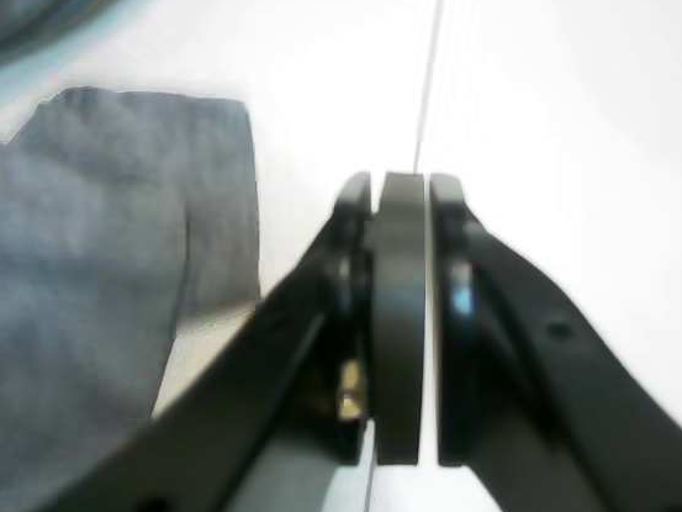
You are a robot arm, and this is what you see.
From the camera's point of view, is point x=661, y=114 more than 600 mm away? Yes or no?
No
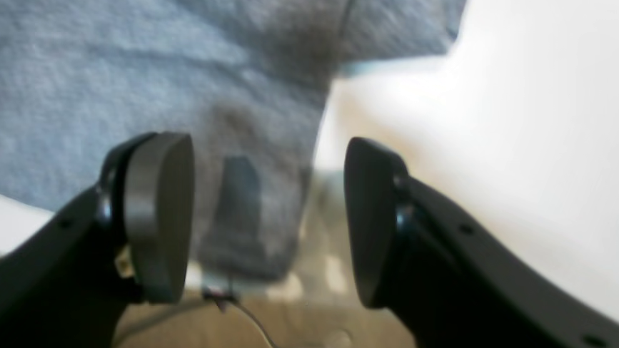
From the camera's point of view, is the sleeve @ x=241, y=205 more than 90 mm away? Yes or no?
Yes
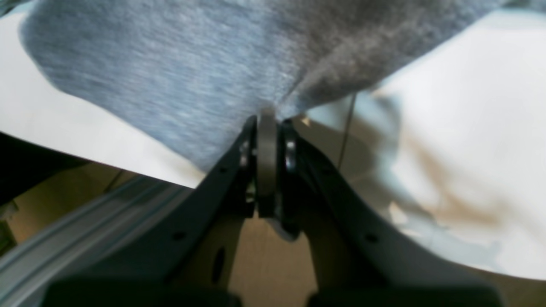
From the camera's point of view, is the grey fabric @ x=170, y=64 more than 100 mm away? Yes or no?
Yes
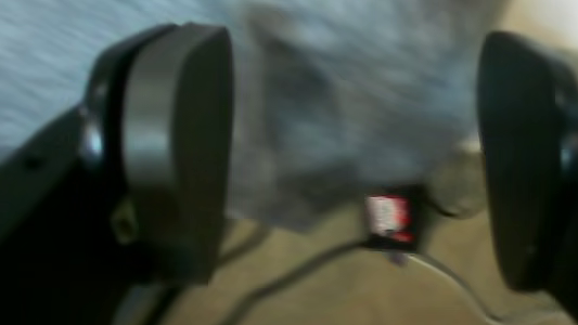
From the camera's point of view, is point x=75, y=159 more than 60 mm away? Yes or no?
Yes
